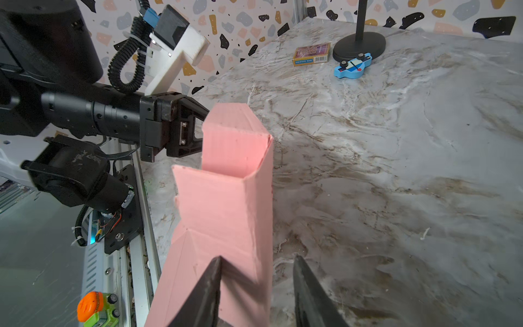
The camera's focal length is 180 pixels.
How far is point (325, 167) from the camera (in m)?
0.298
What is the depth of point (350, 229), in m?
0.236
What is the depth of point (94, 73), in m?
0.186
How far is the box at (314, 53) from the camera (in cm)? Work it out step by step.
Actual size ≈ 8.9 cm
Edges: (293, 57), (328, 52)
Size in the image = √((328 − 293)² + (57 − 52)²) = 35 px
Depth = focal length × actual size / size in the image = 180 × 8.9 / 35 = 45.8 cm
